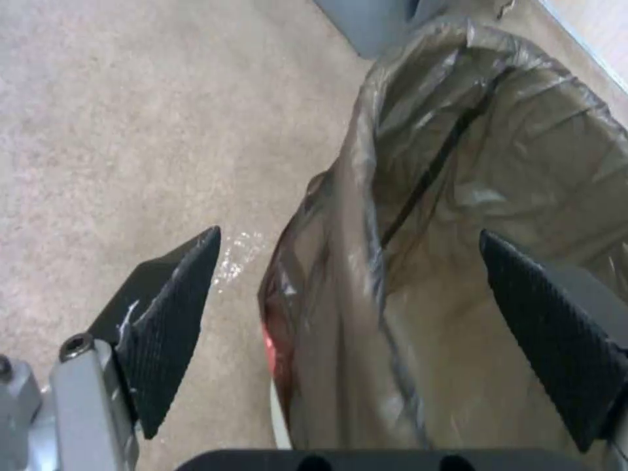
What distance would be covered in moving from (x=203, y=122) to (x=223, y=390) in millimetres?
238

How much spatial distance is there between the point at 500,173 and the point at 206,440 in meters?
0.28

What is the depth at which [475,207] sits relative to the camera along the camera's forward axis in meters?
0.26

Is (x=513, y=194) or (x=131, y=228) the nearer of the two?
(x=513, y=194)

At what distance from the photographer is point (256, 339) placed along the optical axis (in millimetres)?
318

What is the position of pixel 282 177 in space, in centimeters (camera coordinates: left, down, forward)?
(3.9, -5.9, 40.4)

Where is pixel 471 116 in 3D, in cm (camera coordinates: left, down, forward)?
(-10.9, -6.4, 22.2)

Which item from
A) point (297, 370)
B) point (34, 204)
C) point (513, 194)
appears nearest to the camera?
point (297, 370)

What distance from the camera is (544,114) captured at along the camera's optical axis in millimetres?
208

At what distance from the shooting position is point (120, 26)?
1.307 feet

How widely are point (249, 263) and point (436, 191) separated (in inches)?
7.63

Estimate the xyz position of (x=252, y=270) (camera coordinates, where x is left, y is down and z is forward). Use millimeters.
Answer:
(66, 24, 345)

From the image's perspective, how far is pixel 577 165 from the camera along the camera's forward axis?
0.21 m

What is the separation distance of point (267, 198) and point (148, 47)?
21.1cm

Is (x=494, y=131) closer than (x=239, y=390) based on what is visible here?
Yes

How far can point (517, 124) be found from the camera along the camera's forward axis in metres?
0.22

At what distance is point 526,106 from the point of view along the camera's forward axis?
209 mm

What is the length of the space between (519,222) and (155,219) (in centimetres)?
32.9

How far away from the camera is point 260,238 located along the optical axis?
36.1 centimetres

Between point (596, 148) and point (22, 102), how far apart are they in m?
0.49

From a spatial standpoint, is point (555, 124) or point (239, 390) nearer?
point (555, 124)

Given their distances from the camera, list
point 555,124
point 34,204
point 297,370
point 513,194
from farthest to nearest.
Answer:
1. point 34,204
2. point 513,194
3. point 555,124
4. point 297,370

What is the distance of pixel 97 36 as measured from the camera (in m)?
0.38
